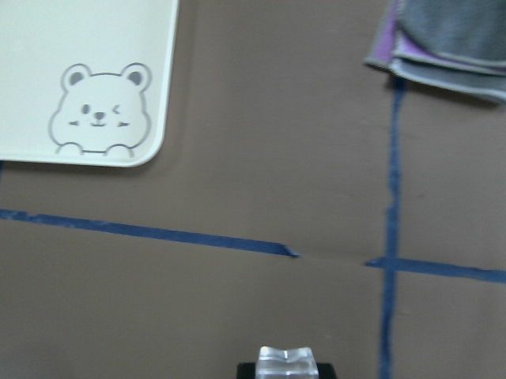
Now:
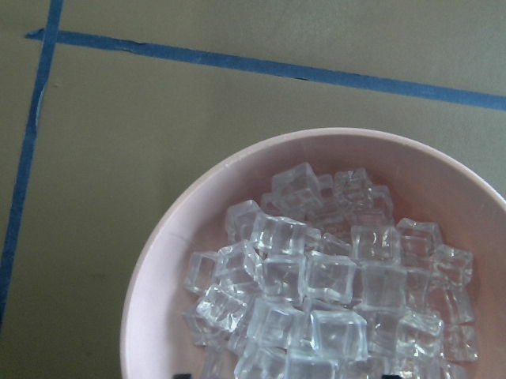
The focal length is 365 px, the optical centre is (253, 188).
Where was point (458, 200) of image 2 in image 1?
out of view
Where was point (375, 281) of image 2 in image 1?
out of view
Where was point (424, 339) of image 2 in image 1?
out of view
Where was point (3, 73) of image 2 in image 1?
[349, 301]
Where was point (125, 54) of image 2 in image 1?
[470, 280]
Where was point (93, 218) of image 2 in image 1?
out of view
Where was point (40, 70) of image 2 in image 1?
[385, 298]
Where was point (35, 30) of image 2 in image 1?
[375, 258]
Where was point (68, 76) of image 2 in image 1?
[414, 303]
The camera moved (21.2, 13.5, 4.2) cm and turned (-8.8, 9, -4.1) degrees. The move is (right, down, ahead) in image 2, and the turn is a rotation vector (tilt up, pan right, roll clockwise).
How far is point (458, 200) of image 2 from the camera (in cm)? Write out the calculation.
Same point in image 1: out of view, so can't triangulate
Depth by eye ≈ 18.5 cm
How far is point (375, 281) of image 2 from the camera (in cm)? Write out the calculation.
Same point in image 1: out of view, so can't triangulate
Depth by eye ≈ 20.1 cm
